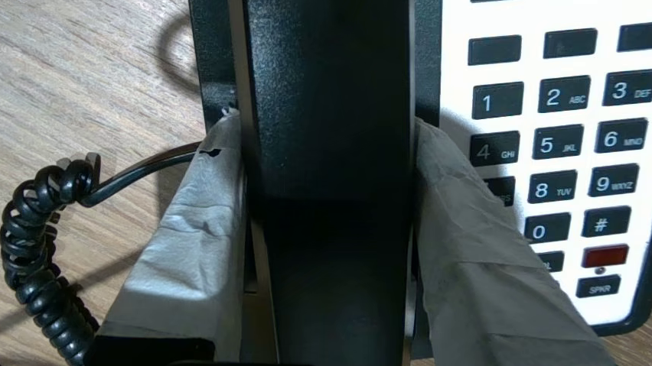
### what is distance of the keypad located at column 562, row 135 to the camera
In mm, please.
About 160mm.

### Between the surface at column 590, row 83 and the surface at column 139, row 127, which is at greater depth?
The surface at column 139, row 127.

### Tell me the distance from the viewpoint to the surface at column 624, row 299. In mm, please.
About 182mm.

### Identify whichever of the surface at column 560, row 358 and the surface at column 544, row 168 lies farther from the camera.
The surface at column 544, row 168.

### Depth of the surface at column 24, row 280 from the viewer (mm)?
About 182mm.

